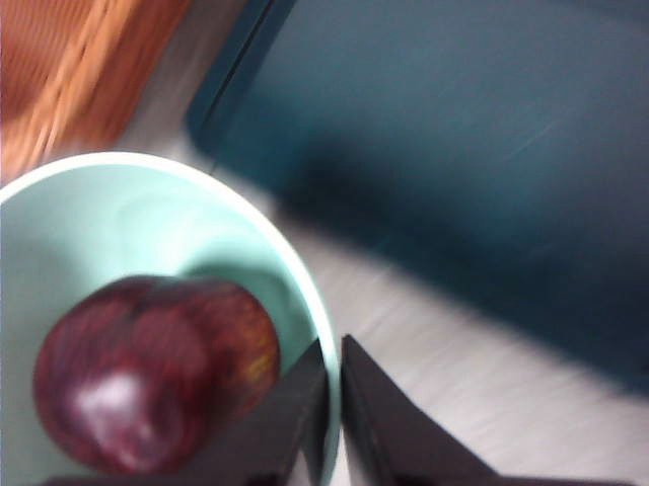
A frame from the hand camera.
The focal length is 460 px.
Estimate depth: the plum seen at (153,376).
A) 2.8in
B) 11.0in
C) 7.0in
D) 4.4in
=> D) 4.4in
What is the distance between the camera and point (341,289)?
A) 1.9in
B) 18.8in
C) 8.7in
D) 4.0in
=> C) 8.7in
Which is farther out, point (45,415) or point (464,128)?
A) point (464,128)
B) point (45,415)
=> A) point (464,128)
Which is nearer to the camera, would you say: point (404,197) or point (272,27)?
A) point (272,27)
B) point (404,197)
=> B) point (404,197)
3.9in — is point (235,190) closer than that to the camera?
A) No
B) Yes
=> A) No
